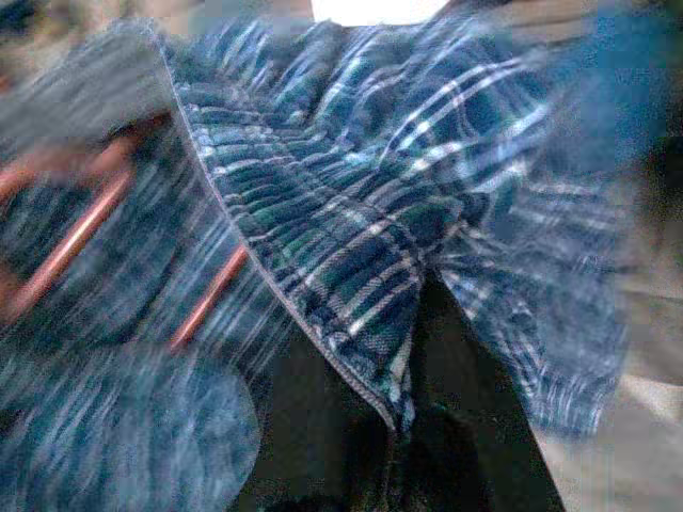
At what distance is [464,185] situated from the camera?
0.314 ft

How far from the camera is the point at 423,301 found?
2.66 inches

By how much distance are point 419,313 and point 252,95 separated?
77 millimetres

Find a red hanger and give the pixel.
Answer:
(75,240)

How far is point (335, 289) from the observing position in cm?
6.4

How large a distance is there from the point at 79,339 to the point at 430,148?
144 mm

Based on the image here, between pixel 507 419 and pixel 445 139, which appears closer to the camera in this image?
pixel 507 419

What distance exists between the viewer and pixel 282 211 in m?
0.077

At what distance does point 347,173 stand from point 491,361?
0.046m

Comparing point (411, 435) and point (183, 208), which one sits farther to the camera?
point (183, 208)

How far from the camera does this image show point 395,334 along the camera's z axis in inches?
2.51

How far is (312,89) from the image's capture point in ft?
0.367

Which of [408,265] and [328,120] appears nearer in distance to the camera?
[408,265]

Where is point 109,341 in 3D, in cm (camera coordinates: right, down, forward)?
(-8.9, 3.5, 16.7)

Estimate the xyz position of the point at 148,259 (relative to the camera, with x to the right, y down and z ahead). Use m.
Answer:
(-0.076, 0.003, 0.171)

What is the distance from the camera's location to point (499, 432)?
2.27 inches

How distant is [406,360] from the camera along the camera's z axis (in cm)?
6.2

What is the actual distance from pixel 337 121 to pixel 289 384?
0.067 m
